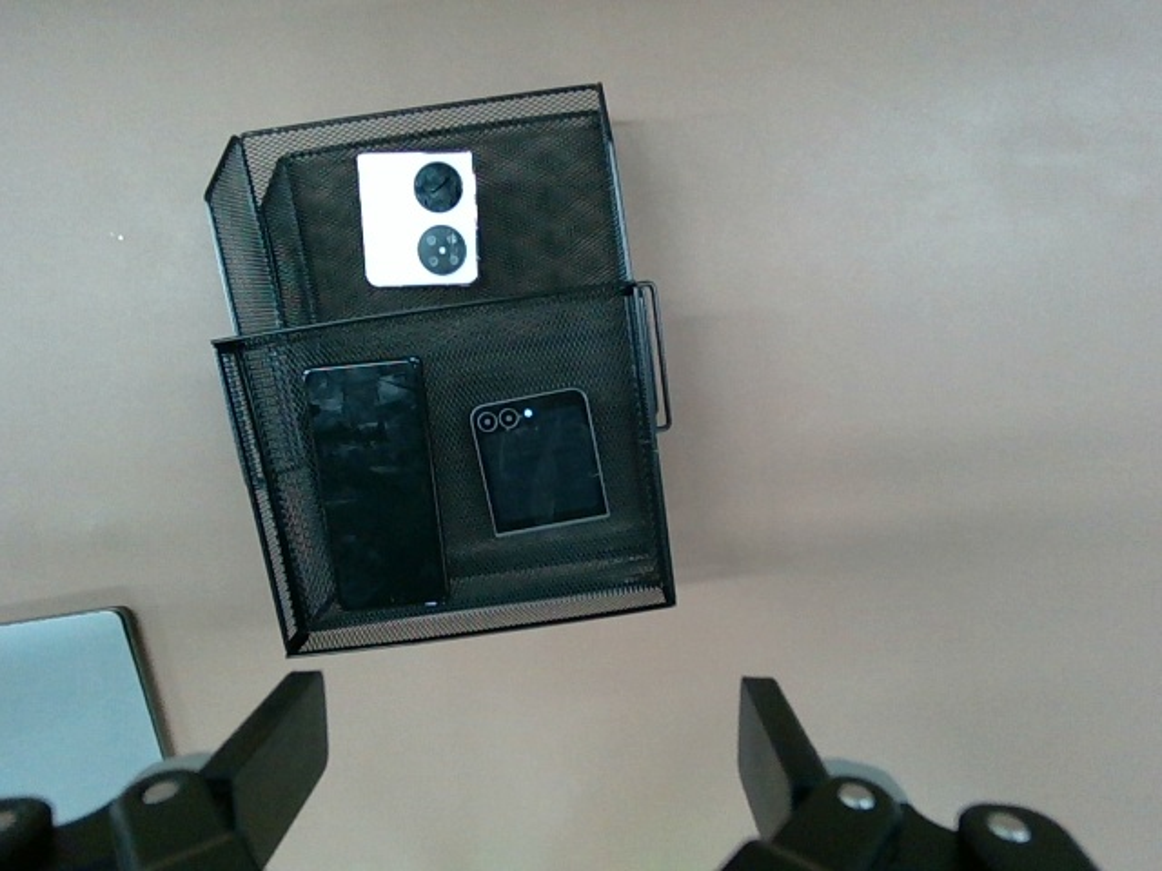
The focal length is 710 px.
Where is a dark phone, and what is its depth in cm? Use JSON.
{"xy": [369, 407], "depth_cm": 42.0}
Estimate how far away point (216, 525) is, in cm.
57.7
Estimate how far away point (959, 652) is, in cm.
60.3
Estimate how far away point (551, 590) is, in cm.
46.7
